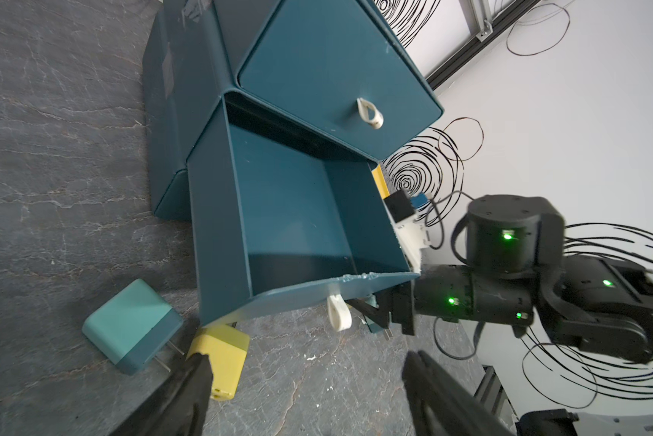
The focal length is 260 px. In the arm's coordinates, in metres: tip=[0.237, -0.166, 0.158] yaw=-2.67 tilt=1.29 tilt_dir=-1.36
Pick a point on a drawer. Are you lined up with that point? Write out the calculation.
Drawer: pixel (295, 241)
Spot straight below the gripper: (161, 407)
Gap right in the image ≈ 0.054 m
Gap up in the image ≈ 0.119 m
Image right, in the arm's axes = (cos(yaw), sin(yaw)) = (cos(-2.67), sin(-2.67)) = (-0.891, -0.454)
Image up, in the arm's axes = (-sin(yaw), cos(yaw)) = (0.454, -0.891)
Move = gap right * image right + gap up * image up = 0.054 * (-0.891, -0.454) + 0.119 * (0.454, -0.891) = (0.006, -0.131) m
Goal = tip + move = (0.237, -0.166) + (0.006, -0.131) = (0.243, -0.297) m
Distance to move = sqrt(0.006^2 + (-0.131)^2) = 0.131 m
Lined up (within 0.02 m)? 0.131 >= 0.02, so no
